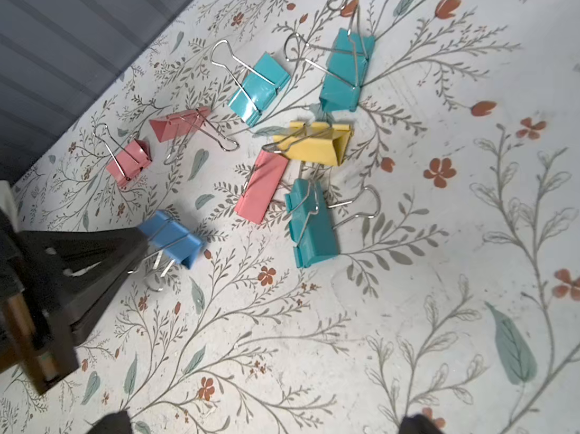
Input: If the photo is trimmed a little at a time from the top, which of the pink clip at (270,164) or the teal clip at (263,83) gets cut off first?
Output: the teal clip
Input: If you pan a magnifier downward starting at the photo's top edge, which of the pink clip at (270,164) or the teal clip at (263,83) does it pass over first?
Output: the teal clip
